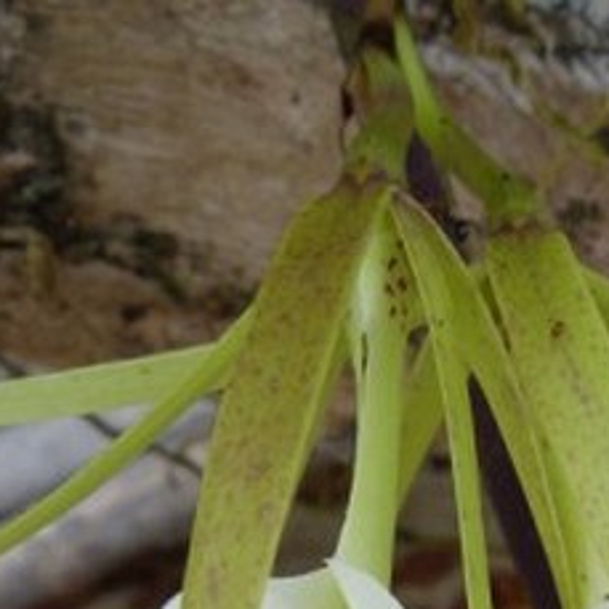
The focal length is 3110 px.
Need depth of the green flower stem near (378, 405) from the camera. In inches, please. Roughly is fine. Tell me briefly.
The depth is 9 inches.
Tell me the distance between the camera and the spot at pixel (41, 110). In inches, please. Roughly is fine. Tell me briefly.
Around 15 inches.
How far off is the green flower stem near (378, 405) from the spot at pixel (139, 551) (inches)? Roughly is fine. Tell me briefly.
Somewhere around 19 inches.
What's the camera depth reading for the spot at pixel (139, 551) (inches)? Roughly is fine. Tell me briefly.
It's about 29 inches away.
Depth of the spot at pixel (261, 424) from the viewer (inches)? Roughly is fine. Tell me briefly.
I'd estimate 9 inches.
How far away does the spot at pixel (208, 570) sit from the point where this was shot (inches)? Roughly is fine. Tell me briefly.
It's about 9 inches away.
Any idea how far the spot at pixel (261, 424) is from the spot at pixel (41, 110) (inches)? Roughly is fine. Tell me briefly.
That's roughly 7 inches.
